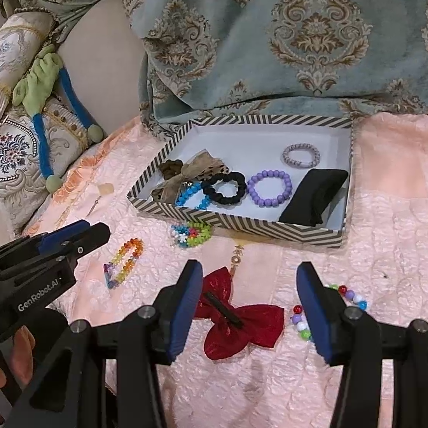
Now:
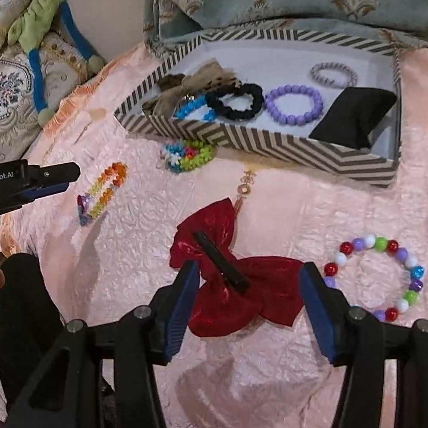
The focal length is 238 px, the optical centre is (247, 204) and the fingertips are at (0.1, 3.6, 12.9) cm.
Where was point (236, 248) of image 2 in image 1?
[233, 301]
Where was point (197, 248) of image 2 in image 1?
[207, 303]
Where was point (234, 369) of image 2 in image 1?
[238, 379]
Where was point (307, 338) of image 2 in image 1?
[285, 355]
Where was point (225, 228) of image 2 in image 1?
[225, 288]
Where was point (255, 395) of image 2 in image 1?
[254, 396]
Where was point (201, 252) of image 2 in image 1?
[210, 305]
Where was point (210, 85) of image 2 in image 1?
[203, 173]
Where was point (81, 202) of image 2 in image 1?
[107, 269]
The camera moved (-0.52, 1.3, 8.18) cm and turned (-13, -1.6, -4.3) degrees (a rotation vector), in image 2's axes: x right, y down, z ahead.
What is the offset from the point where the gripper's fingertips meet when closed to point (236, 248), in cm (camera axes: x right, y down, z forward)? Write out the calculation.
In image 1: (233, 301)
Lens distortion: small
Corrected for the turn = (233, 301) rotated by (13, 1.6, 4.3) degrees = (236, 241)
Shift in y = 241 - 248 = -7 px, too small to triangulate
Depth by eye ≈ 17.2 cm
Right of the camera = (x - centre x) * depth / focal length = (236 - 247) * 17.2 / 238 = -0.8 cm
Down from the camera = (y - centre y) * depth / focal length = (248 - 204) * 17.2 / 238 = 3.2 cm
From the fingertips = (right, down, depth) - fingertips = (-0.8, 3.2, 17.2) - (0.1, 3.6, 12.9) = (-0.9, -0.4, 4.3) cm
Would the fingertips close on that exact spot? no
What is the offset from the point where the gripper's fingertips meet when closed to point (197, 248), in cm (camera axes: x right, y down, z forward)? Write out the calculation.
In image 1: (207, 303)
Lens distortion: too large to triangulate
Depth by eye ≈ 16.0 cm
Right of the camera = (x - centre x) * depth / focal length = (197 - 247) * 16.0 / 238 = -3.4 cm
Down from the camera = (y - centre y) * depth / focal length = (248 - 204) * 16.0 / 238 = 3.0 cm
From the fingertips = (right, down, depth) - fingertips = (-3.4, 3.0, 16.0) - (0.1, 3.6, 12.9) = (-3.5, -0.6, 3.1) cm
Would the fingertips close on that exact spot? no
